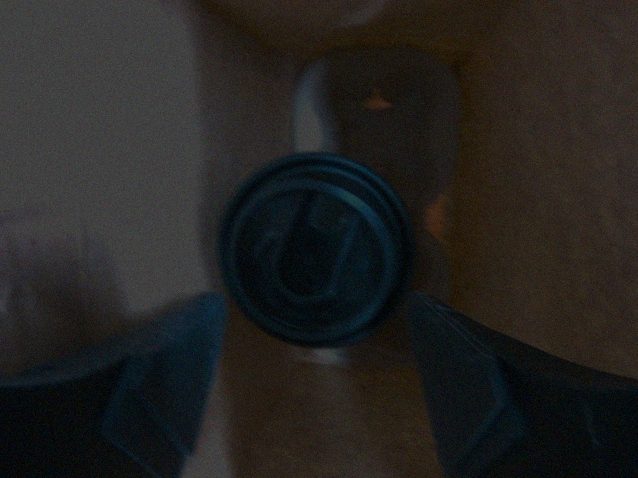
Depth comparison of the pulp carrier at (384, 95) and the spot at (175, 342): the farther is the pulp carrier at (384, 95).
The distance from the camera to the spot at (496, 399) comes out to eight centimetres.
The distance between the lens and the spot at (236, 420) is sixteen centimetres.
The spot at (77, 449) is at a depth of six centimetres.
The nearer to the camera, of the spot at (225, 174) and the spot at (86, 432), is the spot at (86, 432).
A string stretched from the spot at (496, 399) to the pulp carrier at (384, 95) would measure sixteen centimetres.
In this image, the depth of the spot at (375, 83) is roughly nineteen centimetres.
